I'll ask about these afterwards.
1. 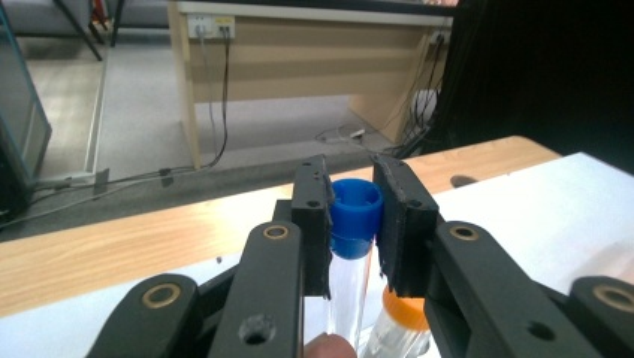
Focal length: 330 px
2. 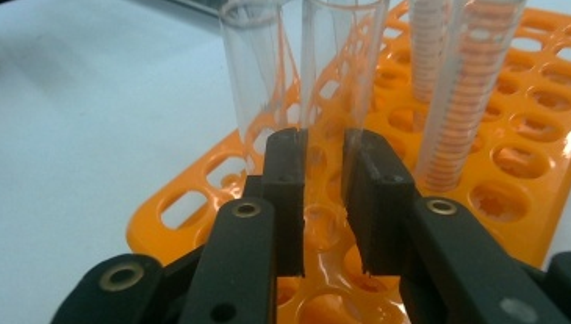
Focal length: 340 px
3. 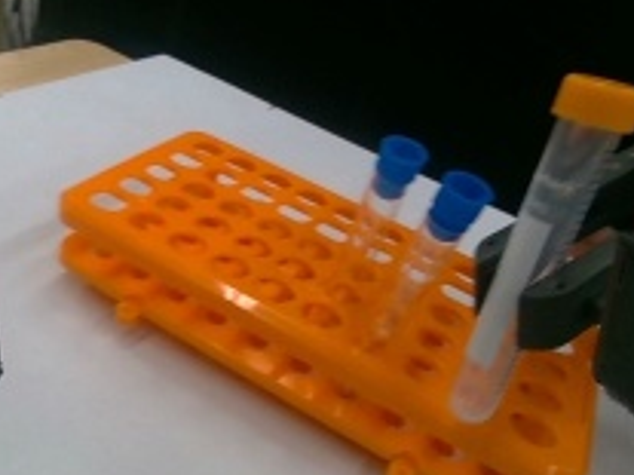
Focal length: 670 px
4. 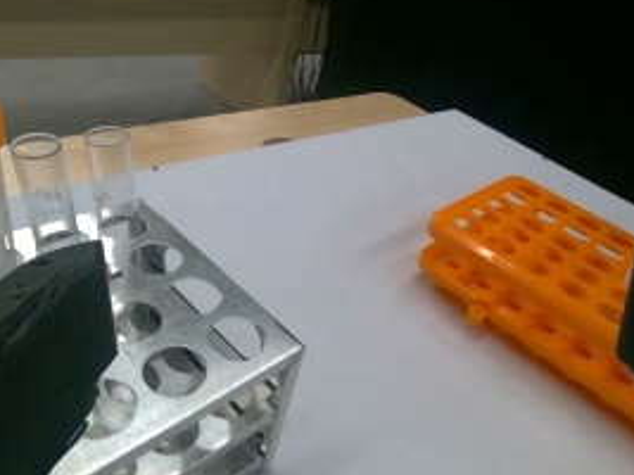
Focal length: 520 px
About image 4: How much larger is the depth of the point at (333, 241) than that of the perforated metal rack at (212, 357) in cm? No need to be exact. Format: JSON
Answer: {"value_cm": 20}
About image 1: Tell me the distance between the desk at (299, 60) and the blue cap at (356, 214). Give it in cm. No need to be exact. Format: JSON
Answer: {"value_cm": 149}
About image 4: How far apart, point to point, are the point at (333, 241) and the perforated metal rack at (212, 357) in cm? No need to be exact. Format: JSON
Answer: {"value_cm": 20}
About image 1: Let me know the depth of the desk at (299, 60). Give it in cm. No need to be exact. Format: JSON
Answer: {"value_cm": 147}
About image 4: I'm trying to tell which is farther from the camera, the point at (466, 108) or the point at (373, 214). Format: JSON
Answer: {"value": "point at (466, 108)"}
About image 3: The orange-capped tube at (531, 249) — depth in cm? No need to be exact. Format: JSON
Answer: {"value_cm": 20}
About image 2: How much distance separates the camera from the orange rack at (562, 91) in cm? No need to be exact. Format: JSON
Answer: {"value_cm": 15}
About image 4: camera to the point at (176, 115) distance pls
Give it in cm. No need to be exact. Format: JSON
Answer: {"value_cm": 202}
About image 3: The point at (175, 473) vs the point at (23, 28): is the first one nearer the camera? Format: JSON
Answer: {"value": true}
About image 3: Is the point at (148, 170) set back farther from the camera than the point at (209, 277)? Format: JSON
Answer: {"value": true}
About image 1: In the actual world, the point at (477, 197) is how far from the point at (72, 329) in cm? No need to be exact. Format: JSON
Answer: {"value_cm": 41}
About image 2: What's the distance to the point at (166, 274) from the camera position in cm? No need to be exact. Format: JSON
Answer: {"value_cm": 7}
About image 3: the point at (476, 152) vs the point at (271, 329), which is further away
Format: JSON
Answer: {"value": "point at (476, 152)"}
